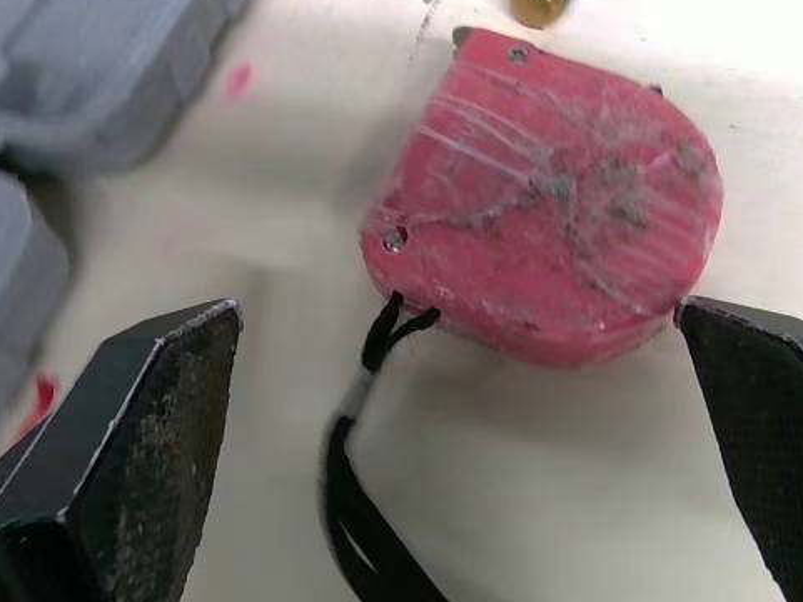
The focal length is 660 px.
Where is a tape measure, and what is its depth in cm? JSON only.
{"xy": [553, 215], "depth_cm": 10.8}
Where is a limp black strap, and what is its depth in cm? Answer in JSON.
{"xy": [359, 524], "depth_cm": 10.2}
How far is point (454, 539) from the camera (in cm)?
10.2
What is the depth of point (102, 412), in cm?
6.3
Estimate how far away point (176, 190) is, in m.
0.136
